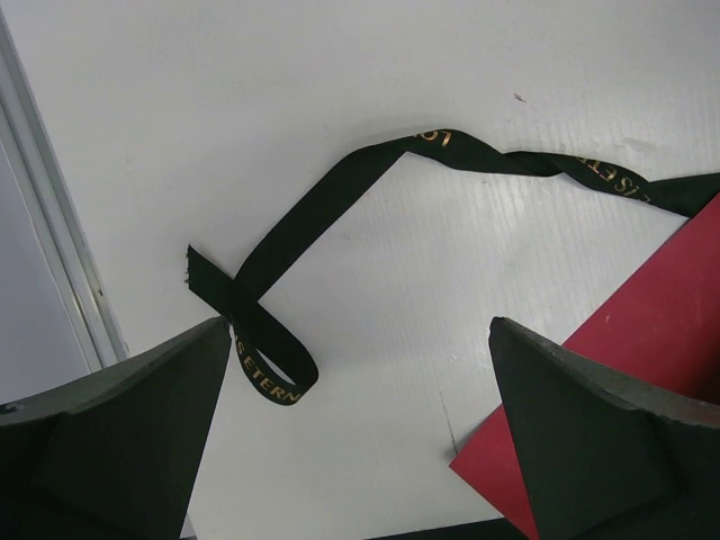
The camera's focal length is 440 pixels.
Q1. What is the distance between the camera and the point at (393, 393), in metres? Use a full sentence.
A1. The distance between the camera and the point at (393, 393) comes out to 0.297 m.

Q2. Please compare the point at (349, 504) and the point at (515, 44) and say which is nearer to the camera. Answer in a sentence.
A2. Depth-wise, of the point at (349, 504) and the point at (515, 44), the nearer is the point at (515, 44).

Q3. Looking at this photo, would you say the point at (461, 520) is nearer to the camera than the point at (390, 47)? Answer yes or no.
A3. No

